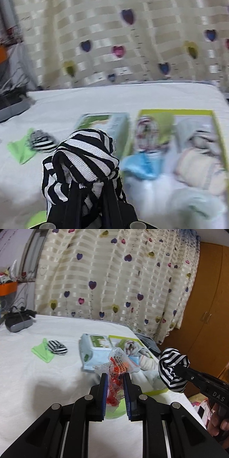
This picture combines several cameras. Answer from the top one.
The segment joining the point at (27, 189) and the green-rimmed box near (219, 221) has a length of 12 in.
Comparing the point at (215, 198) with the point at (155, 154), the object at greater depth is the point at (155, 154).
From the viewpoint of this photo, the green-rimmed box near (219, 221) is 8 in away.
